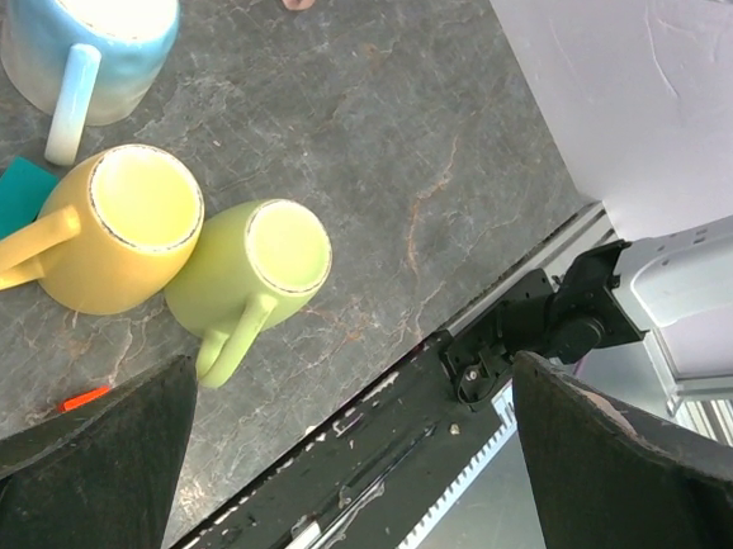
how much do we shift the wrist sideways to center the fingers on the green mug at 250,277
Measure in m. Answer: Best guess: 0.056 meters left.
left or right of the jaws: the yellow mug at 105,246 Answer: Looks like left.
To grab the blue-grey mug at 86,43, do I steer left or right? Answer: Left!
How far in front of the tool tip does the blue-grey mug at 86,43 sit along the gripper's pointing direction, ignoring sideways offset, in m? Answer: Around 0.204 meters to go.
